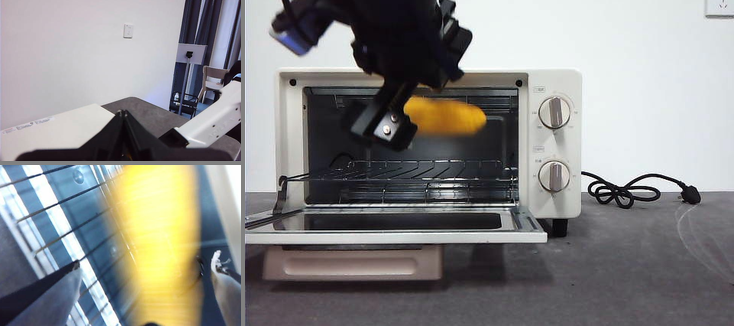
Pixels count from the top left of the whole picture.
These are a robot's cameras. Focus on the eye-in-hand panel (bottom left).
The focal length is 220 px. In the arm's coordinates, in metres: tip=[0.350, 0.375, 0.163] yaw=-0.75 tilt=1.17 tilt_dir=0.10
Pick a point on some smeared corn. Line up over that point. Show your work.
Smeared corn: at (158, 248)
Spot straight below the gripper: (16, 282)
Offset right in the image ≈ 0.092 m
Offset up in the image ≈ 0.041 m
Image right, in the arm's axes = (cos(yaw), sin(yaw)) = (cos(-0.75), sin(-0.75)) = (0.732, -0.682)
Image up, in the arm's axes = (-sin(yaw), cos(yaw)) = (0.682, 0.732)
Move = offset right · image right + offset up · image up = 0.092 · (0.732, -0.682) + 0.041 · (0.682, 0.732) = (0.095, -0.033) m
Goal = tip + move = (0.350, 0.375) + (0.095, -0.033) = (0.445, 0.342) m
Distance to move = √(0.095² + (-0.033)²) = 0.101 m
Lined up before the move (within 0.02 m)? 0.101 ≥ 0.02, so no
